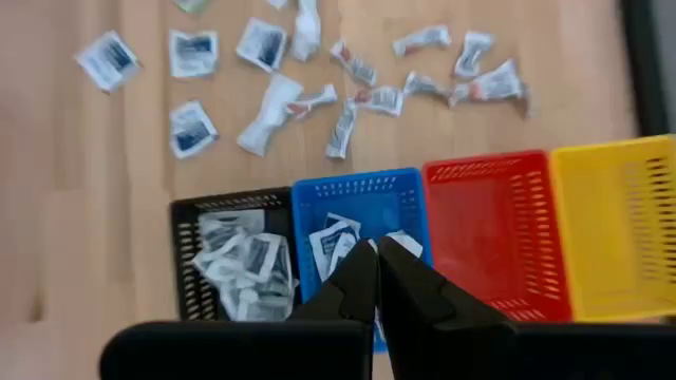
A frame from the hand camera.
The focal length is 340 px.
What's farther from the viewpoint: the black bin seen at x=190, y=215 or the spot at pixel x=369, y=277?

black bin seen at x=190, y=215

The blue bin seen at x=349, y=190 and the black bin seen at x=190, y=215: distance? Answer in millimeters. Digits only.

149

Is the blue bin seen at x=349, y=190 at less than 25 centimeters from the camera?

no

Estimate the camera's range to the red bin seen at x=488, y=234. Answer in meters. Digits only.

0.345

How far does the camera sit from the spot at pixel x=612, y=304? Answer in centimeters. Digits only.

30.3

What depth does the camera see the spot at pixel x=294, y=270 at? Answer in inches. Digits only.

12.8

